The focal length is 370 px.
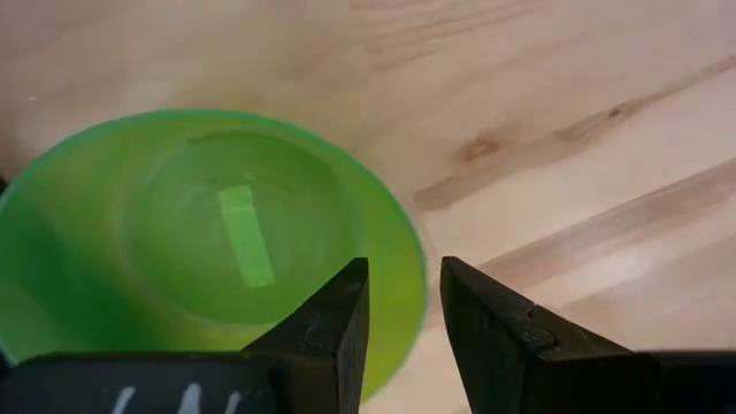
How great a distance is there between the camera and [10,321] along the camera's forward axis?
0.104 m

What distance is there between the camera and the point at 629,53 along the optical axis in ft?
0.447

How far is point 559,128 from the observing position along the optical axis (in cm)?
14.5

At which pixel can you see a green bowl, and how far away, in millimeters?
(208, 231), 133 millimeters

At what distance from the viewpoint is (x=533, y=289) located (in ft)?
0.594

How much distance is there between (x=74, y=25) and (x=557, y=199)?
17.9cm

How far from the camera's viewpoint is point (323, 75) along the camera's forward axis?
4.74 inches

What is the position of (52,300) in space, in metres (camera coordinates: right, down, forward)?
(-0.098, 0.028, 0.113)

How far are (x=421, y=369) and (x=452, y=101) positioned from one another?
13.6cm

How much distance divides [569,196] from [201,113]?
0.148 metres

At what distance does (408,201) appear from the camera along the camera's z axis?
0.147 meters

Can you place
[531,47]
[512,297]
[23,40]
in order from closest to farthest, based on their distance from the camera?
[512,297] → [23,40] → [531,47]

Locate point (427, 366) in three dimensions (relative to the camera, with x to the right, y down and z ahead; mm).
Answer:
(29, 81, 192)

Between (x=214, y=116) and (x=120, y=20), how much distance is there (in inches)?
1.37

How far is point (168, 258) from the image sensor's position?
13.4cm

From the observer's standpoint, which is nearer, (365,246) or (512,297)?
(512,297)

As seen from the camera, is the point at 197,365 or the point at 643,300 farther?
the point at 643,300

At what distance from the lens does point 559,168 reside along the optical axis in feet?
0.502
